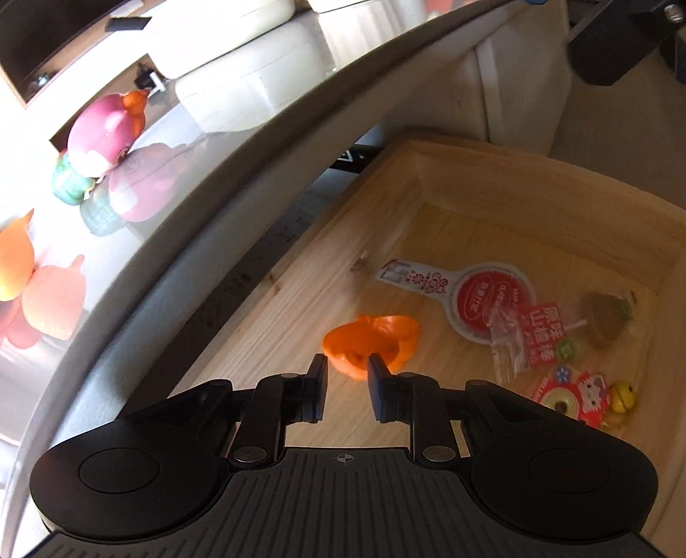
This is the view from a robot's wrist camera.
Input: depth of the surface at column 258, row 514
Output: 4.3 centimetres
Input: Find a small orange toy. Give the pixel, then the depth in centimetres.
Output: column 372, row 343, 14.6 centimetres
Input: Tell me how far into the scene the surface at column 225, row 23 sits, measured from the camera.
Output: 22.9 centimetres
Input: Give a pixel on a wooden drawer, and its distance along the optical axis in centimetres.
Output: column 536, row 189, 16.3 centimetres
